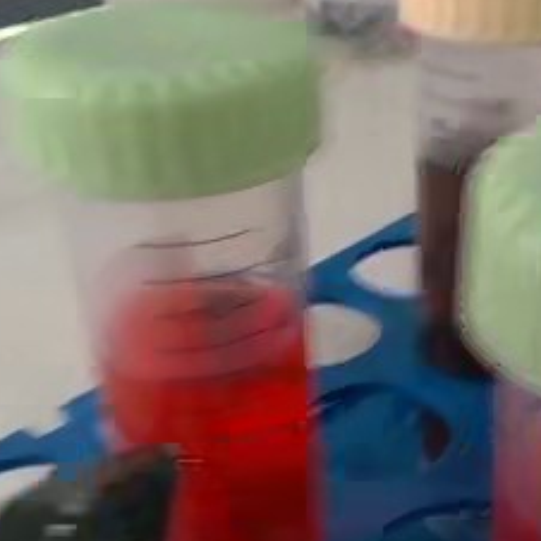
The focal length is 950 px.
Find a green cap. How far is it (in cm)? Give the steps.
Position in the image: (135, 99)
Edges: (3, 101), (319, 101)
Span in pixels = 319 - 3 = 316 px
Physical span ≈ 3.5 cm
Distance from the camera = focal length · physical span / span in pixels = 950 · 3.5 / 316 = 10.5 cm
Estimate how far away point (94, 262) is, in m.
0.11
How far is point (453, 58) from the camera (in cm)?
15.4
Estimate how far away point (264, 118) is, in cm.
10.4
